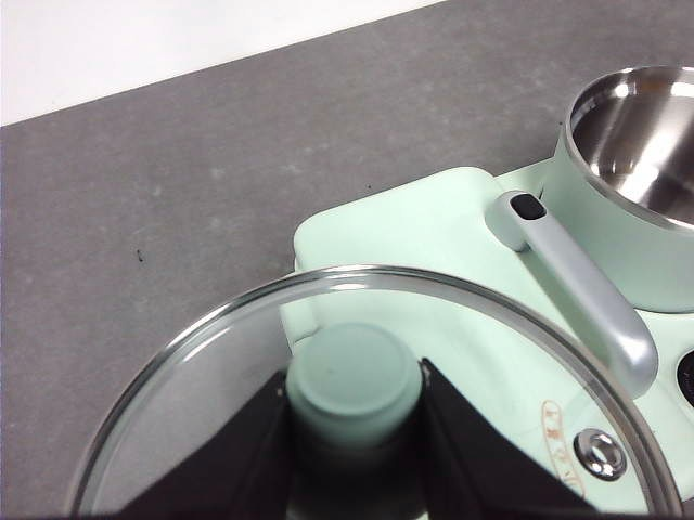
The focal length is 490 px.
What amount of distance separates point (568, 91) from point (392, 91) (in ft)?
0.66

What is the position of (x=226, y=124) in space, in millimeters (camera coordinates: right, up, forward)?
(-151, 160, 577)

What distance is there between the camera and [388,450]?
102 millimetres

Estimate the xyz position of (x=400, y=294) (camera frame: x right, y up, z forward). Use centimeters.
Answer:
(1.6, -1.2, 17.0)

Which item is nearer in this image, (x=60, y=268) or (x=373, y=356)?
(x=373, y=356)

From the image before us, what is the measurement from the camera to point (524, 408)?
150 millimetres

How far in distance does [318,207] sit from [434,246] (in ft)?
0.59

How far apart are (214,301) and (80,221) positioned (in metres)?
0.18

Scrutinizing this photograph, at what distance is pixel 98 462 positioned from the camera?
0.14m

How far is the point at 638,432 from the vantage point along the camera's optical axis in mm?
135

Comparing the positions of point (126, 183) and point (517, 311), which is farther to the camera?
point (126, 183)

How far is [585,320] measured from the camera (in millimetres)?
283

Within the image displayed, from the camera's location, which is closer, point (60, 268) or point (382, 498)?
point (382, 498)

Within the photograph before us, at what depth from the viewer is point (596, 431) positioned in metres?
0.14

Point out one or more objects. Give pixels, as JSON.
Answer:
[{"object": "glass lid", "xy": [217, 423]}]

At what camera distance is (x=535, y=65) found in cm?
60.1

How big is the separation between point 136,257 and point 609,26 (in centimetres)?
63.7

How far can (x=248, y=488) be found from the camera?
76mm
